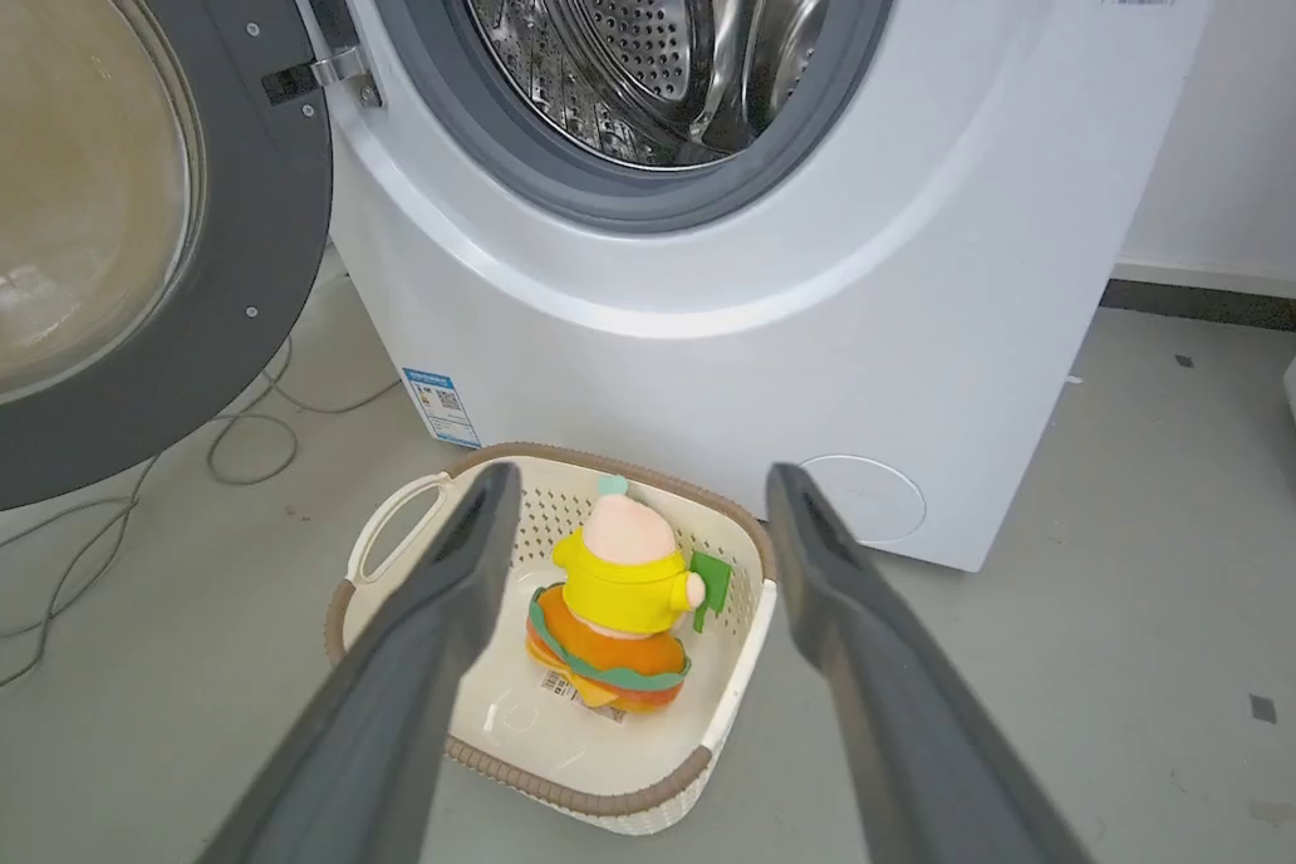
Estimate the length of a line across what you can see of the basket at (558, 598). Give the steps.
Real size ~ 24.8 cm
Edges: (485, 774), (617, 460)
Size in the image = sqrt((617 - 485)**2 + (774 - 460)**2) = 341 px
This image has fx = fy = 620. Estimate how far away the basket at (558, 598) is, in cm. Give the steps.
Distance from the camera = focal length * real size / size in the image = 620 * 24.8 / 341 = 45.1 cm
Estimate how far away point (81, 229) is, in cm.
38.6
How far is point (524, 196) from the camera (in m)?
0.483
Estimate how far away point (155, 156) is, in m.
0.383
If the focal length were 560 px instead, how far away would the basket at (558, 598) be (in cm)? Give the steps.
Distance from the camera = focal length * real size / size in the image = 560 * 24.8 / 341 = 40.7 cm
